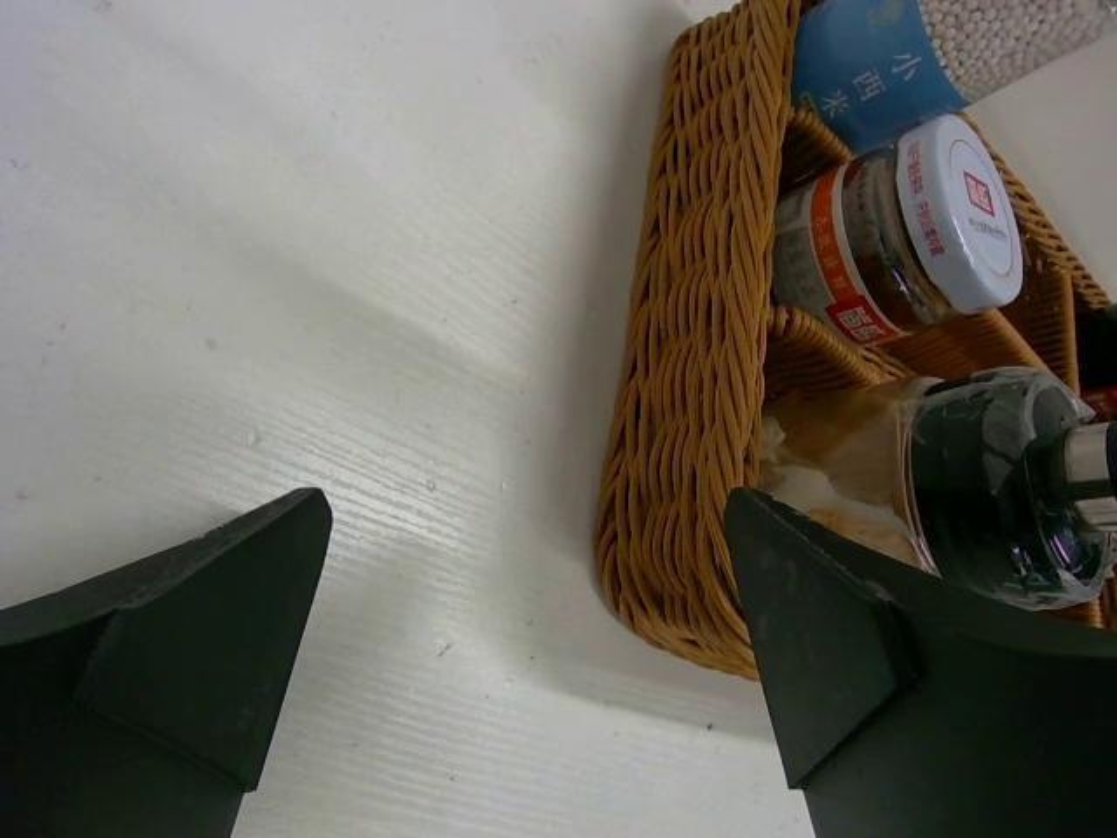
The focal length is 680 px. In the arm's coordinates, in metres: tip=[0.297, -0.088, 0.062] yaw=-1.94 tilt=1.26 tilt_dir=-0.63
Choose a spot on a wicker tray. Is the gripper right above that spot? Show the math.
Wicker tray: pixel (698, 404)
Spot straight below the gripper: (416, 530)
Error right in the picture ≈ 0.065 m
Error up in the picture ≈ 0.037 m
Picture right, in the arm's axes = (cos(yaw), sin(yaw)) = (cos(-1.94), sin(-1.94)) = (-0.361, -0.933)
Picture up, in the arm's axes = (-sin(yaw), cos(yaw)) = (0.933, -0.361)
Move = error right × picture right + error up × picture up = 0.065 × (-0.361, -0.933) + 0.037 × (0.933, -0.361) = (0.011, -0.074) m
New position = tip + move = (0.297, -0.088) + (0.011, -0.074) = (0.308, -0.162) m
Length of the move = √(0.011² + (-0.074)²) = 0.075 m
Lined up (within 0.02 m)? 0.075 ≥ 0.02, so no
